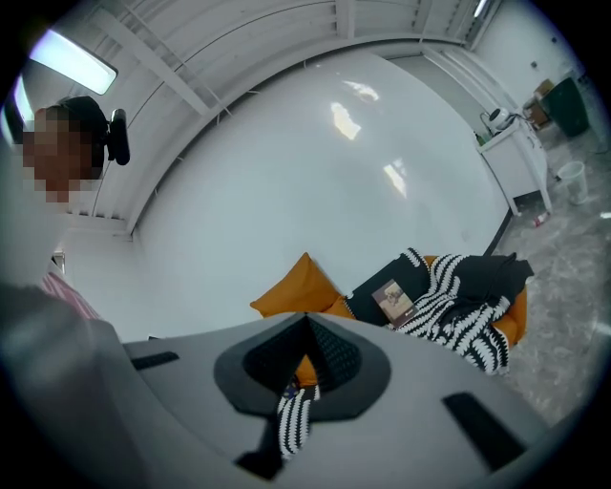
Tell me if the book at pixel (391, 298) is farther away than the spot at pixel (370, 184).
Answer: no
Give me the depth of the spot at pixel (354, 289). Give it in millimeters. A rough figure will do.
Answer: 801
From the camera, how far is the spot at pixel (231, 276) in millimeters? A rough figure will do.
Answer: 934
